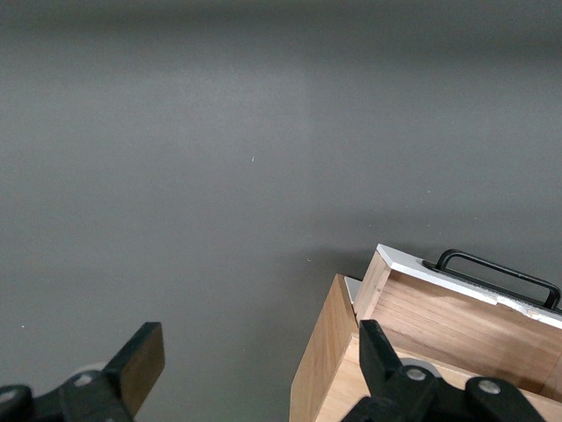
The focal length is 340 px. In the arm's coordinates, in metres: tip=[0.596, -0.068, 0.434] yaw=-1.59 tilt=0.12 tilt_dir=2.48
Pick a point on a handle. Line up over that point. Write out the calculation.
Handle: at (494, 265)
Spot straight below the gripper: (295, 204)
Gap right in the picture ≈ 0.266 m
Gap up in the picture ≈ -0.058 m
Picture right, in the arm's axes = (cos(yaw), sin(yaw)) = (cos(-1.59), sin(-1.59)) = (-0.019, -1.000)
Picture up, in the arm's axes = (-sin(yaw), cos(yaw)) = (1.000, -0.019)
Move = gap right × picture right + gap up × picture up = 0.266 × (-0.019, -1.000) + (-0.058) × (1.000, -0.019) = (-0.063, -0.265) m
Target = tip + move = (0.596, -0.068) + (-0.063, -0.265) = (0.533, -0.333) m
Distance to move = √((-0.063)² + (-0.265)²) = 0.272 m
Lined up already (within 0.02 m)? 0.272 ≥ 0.02, so no
